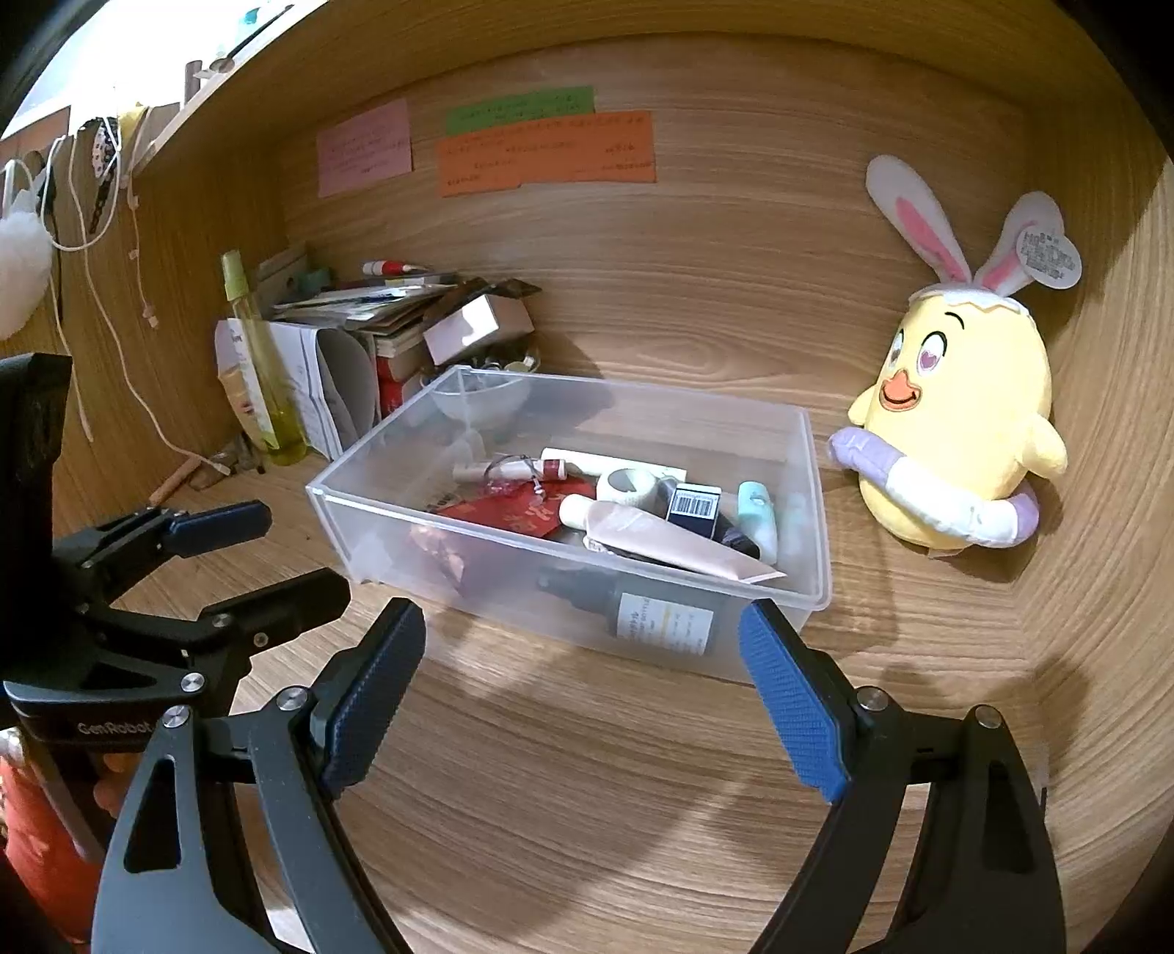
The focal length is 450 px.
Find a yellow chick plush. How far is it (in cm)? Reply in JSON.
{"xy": [952, 428], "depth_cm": 18.6}
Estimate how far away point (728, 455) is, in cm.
30.0
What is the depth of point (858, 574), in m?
0.24
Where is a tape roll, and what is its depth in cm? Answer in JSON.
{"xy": [625, 485], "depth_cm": 30.0}
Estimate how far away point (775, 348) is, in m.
0.34
